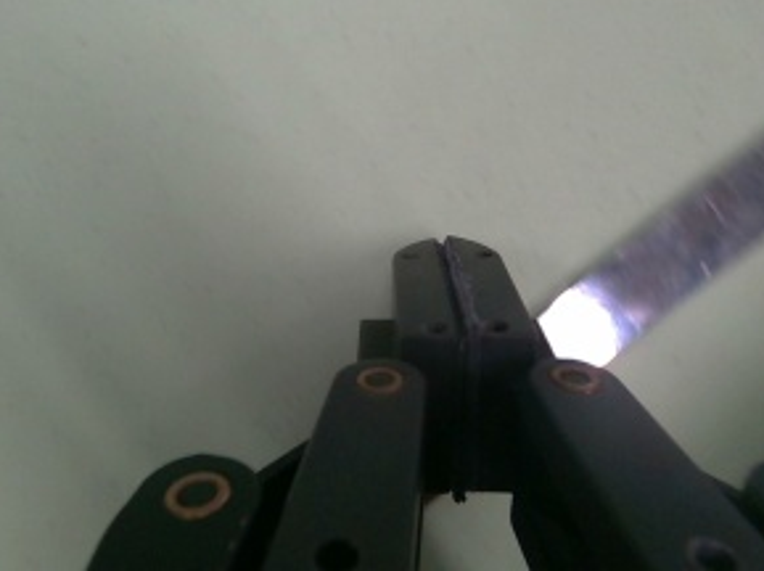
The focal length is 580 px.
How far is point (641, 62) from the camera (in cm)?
11.3
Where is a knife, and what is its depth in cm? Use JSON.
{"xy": [662, 263], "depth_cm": 11.2}
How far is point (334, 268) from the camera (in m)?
0.113
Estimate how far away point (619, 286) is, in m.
0.112
